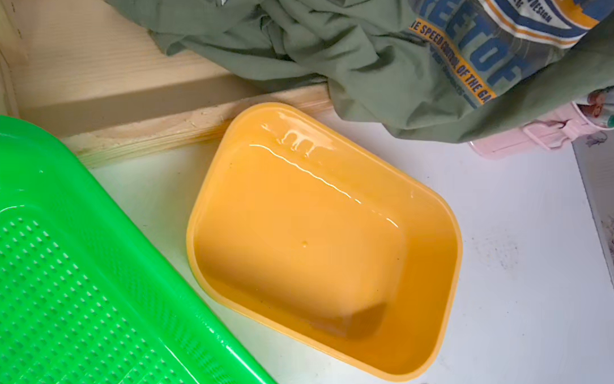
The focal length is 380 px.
1. If I'm looking through this camera, how far away is the spot at pixel x=198, y=47, in millimetres?
350 mm
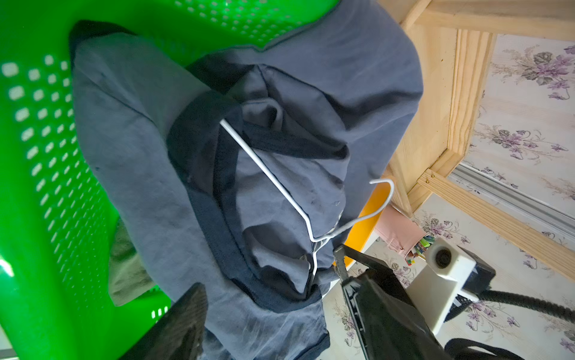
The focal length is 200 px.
2. If I'm looking through this camera, how far away is the spot at pixel x=211, y=326, in millimetres?
155 mm
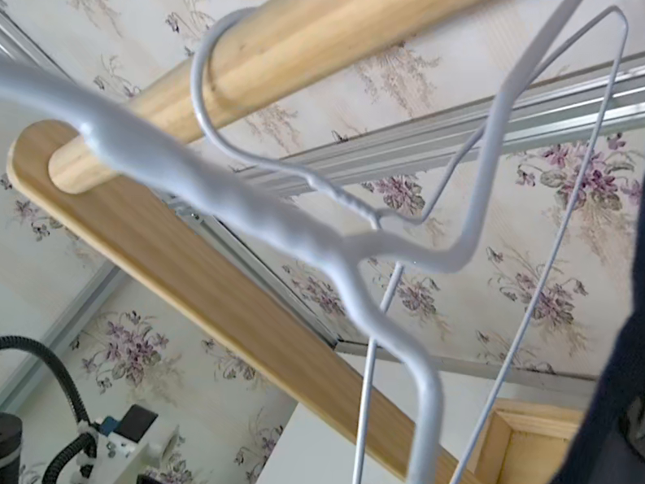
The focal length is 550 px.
3. If I'm looking through this camera, how far away is the spot at pixel x=337, y=19, in millimetres?
152 mm
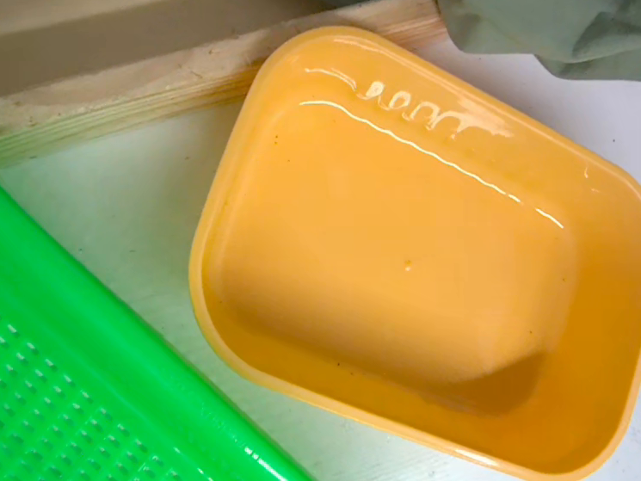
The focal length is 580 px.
4. If I'm looking through this camera, how far away is the spot at pixel x=100, y=402, in millimetres?
297 mm
